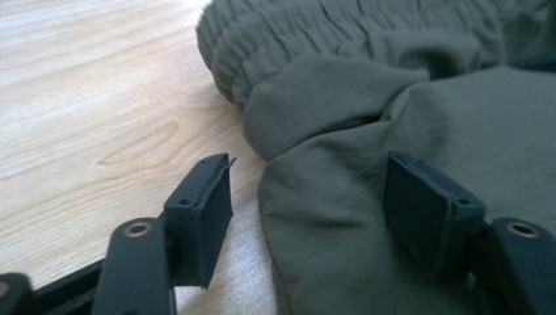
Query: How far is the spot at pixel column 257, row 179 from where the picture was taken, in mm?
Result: ~123 millimeters
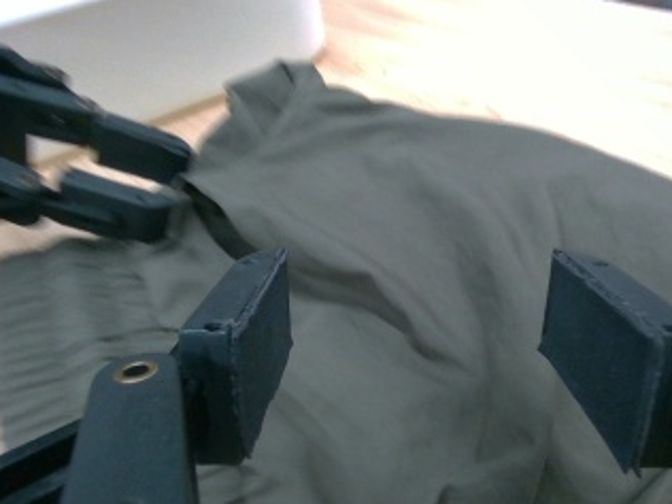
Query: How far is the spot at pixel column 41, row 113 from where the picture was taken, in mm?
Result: ~201 millimeters
